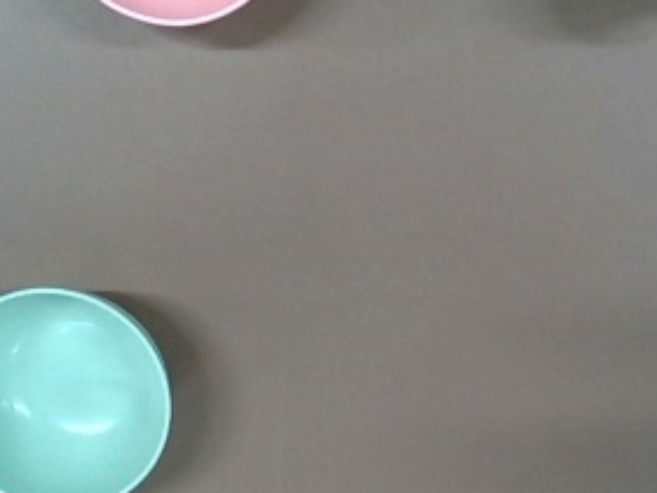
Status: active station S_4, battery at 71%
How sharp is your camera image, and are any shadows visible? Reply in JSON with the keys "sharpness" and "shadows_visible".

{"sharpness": "slightly soft", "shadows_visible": true}

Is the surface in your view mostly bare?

Yes, most of the surface is empty.

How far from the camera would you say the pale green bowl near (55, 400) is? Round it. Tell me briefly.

About 23 inches.

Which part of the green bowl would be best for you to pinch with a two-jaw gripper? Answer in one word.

Rim

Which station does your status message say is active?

Station S_4

